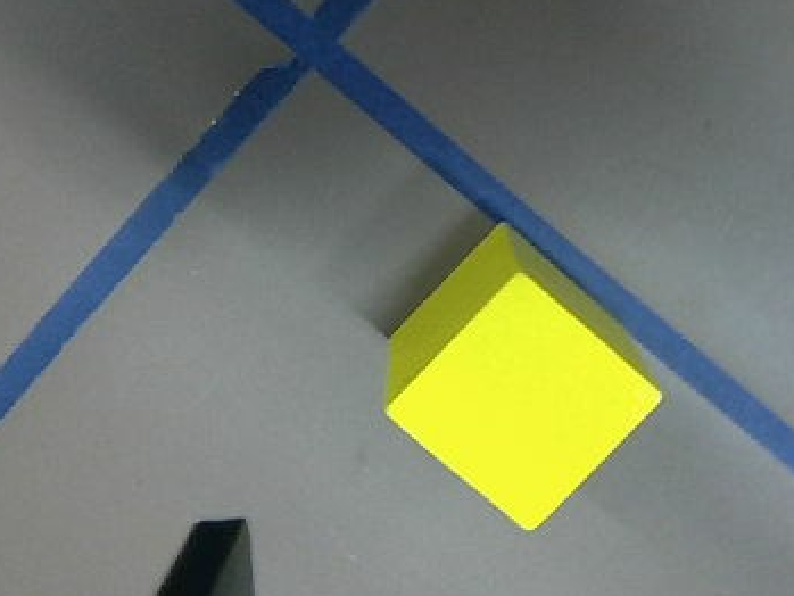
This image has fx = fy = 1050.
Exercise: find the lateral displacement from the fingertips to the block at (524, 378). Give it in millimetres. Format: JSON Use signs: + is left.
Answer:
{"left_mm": 4}
